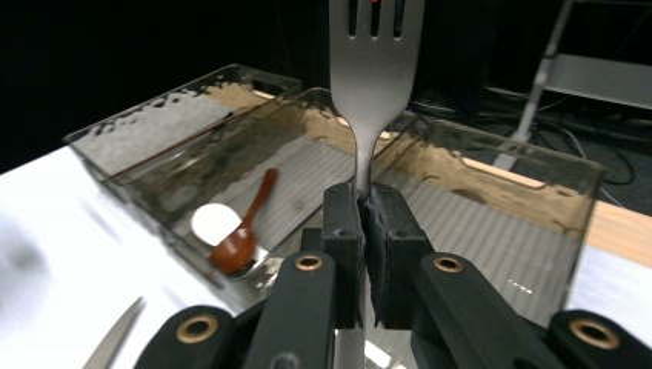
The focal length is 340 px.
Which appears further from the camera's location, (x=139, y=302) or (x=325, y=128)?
(x=325, y=128)

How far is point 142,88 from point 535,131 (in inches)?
63.27

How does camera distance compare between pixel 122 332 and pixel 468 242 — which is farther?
pixel 468 242

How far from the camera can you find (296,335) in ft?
0.165

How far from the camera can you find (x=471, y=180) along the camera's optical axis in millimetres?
365

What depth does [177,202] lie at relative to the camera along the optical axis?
355 millimetres

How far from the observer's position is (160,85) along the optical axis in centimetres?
101.1

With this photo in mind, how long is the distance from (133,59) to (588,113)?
6.254 feet

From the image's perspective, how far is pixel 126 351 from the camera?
27.1 cm

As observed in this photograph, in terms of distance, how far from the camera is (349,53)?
0.091m

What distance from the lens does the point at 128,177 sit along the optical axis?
17.76 inches

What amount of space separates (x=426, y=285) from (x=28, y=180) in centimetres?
60.2

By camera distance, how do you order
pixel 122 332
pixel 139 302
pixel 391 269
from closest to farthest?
pixel 391 269
pixel 122 332
pixel 139 302

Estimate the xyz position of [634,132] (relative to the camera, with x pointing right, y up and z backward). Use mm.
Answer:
(1350, 225, -1454)

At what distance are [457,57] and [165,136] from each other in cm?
137.7

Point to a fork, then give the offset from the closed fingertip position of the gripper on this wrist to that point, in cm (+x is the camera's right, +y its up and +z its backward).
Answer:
(375, 53), offset (0.5, 4.2, 2.2)

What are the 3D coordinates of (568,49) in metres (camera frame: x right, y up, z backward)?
(1.138, 0.632, -1.557)

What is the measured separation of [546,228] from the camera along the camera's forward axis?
32.9 cm
